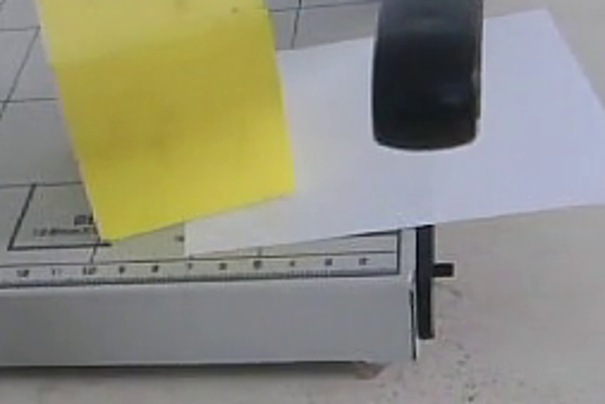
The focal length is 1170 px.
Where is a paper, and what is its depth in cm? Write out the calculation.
Position in the image: (156, 27)
Edge pixels: (64, 107), (274, 51)
Apparent span = √((274 − 64)² + (107 − 51)²) = 217 px
Real span ≈ 5.9 cm
Depth = focal length × real span ÷ apparent span = 1170 × 5.9 ÷ 217 = 31.8 cm
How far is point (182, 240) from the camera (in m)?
0.346
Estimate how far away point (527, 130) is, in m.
0.358
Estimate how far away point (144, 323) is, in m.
0.344
